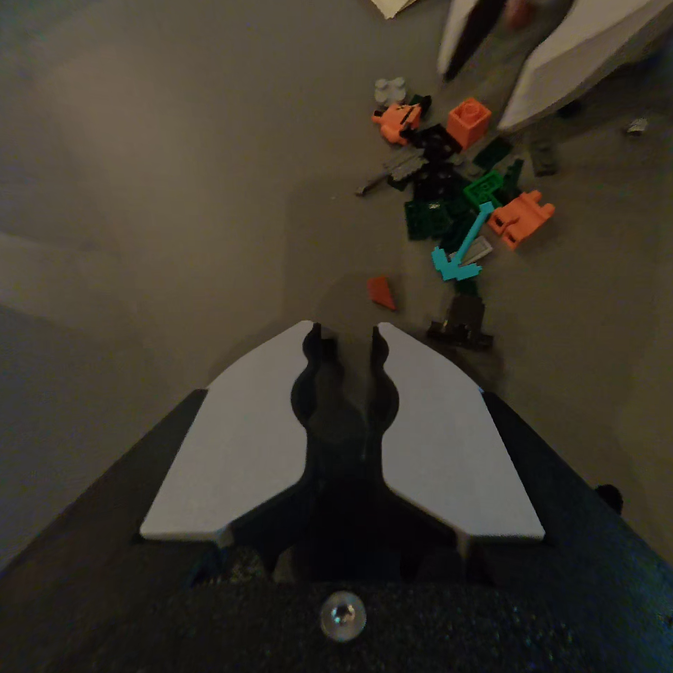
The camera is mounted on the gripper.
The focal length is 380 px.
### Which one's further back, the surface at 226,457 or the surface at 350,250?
The surface at 350,250.

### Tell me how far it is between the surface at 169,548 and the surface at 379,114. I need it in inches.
~7.0 inches.

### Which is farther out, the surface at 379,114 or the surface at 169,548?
The surface at 379,114.

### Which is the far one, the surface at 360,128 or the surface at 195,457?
The surface at 360,128.

